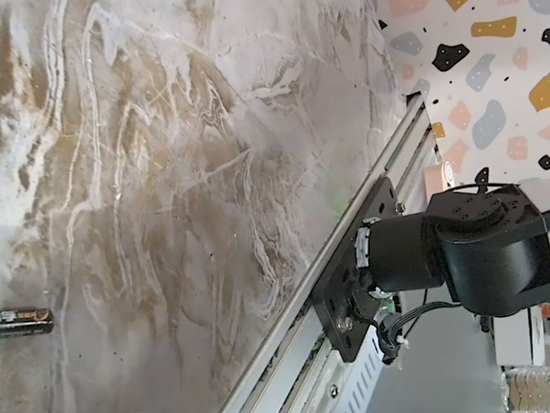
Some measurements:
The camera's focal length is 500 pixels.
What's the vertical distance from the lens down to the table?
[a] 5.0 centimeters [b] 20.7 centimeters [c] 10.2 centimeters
[b]
